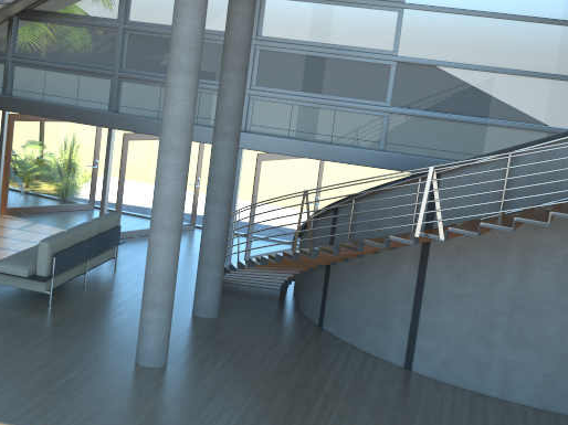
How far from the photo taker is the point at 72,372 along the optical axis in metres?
11.0

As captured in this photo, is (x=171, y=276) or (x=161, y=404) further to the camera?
(x=171, y=276)

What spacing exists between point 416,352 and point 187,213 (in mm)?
7688

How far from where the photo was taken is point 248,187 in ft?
84.8

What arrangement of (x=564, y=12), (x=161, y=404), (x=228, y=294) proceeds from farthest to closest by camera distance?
(x=564, y=12)
(x=228, y=294)
(x=161, y=404)

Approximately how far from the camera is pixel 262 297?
15245mm

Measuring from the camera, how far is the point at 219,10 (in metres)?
17.2

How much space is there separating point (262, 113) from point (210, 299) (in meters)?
4.67

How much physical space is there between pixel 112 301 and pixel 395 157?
5629 millimetres

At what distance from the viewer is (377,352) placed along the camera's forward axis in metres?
13.1

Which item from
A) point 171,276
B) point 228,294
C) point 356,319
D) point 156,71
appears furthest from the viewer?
point 156,71

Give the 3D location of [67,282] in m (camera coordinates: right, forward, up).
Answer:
(-3.10, 13.93, -1.00)

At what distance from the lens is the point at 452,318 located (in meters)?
12.4

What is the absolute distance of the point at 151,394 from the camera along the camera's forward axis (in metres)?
10.7

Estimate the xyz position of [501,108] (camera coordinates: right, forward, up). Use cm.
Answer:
(363, 1679, 176)

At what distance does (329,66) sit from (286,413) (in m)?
7.81

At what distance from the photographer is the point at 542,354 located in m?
12.0

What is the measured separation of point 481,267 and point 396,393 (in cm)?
183

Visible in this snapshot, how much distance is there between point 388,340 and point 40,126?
9041 mm

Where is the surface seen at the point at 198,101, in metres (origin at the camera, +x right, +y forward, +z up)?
(-1.54, 17.49, 2.01)

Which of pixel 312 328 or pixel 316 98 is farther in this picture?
pixel 316 98

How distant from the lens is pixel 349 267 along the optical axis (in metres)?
13.5
